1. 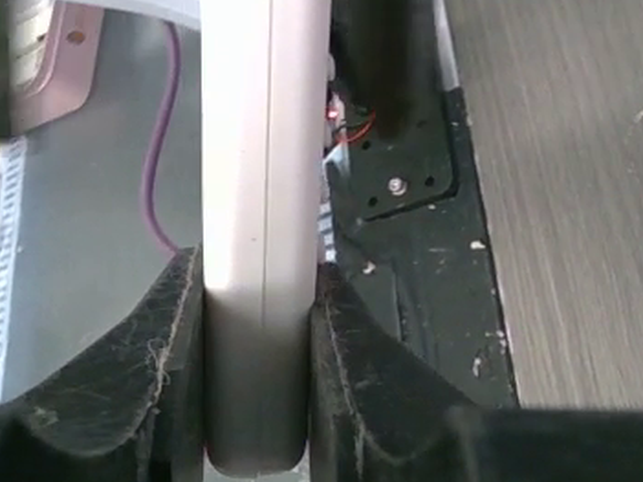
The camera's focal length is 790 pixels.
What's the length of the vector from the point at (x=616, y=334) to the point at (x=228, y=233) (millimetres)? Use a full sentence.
The straight-line distance between the point at (x=616, y=334) and the point at (x=228, y=233) is 328 millimetres.
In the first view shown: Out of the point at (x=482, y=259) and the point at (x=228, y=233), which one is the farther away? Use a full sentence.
In terms of distance to the camera, between the point at (x=482, y=259) and the point at (x=228, y=233) the larger belongs to the point at (x=482, y=259).
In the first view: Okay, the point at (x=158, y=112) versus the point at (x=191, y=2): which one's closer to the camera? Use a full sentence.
The point at (x=158, y=112) and the point at (x=191, y=2) differ in depth, and the closer of them is the point at (x=191, y=2).
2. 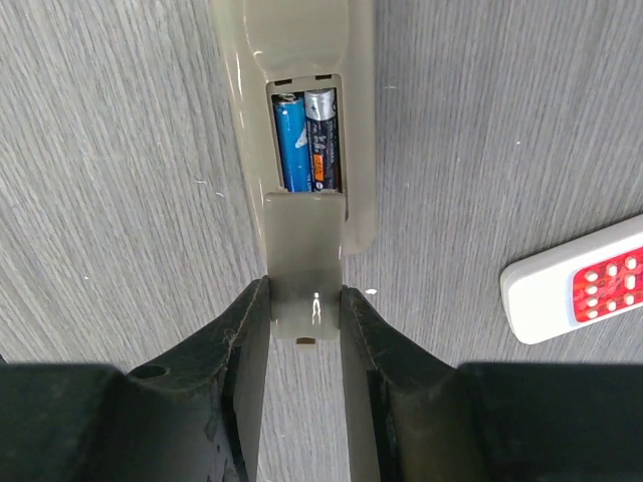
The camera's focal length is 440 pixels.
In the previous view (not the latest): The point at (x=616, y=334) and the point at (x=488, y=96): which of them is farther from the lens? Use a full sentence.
Between the point at (x=488, y=96) and the point at (x=616, y=334), the one that lies farther from the camera is the point at (x=488, y=96).
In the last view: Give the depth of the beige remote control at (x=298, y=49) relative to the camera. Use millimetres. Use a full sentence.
The beige remote control at (x=298, y=49) is at a depth of 129 millimetres.
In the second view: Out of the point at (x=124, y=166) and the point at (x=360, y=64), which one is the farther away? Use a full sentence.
Between the point at (x=124, y=166) and the point at (x=360, y=64), the object deeper in the scene is the point at (x=124, y=166).
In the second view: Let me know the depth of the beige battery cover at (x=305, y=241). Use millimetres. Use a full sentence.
The estimated depth of the beige battery cover at (x=305, y=241) from the camera is 134 millimetres.
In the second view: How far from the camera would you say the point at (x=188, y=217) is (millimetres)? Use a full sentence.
Seen from the camera, the point at (x=188, y=217) lies at a depth of 183 millimetres.
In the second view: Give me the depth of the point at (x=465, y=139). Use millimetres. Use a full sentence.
Seen from the camera, the point at (x=465, y=139) lies at a depth of 179 millimetres.
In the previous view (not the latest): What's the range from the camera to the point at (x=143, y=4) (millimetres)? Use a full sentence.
The estimated depth of the point at (x=143, y=4) from the camera is 411 millimetres.
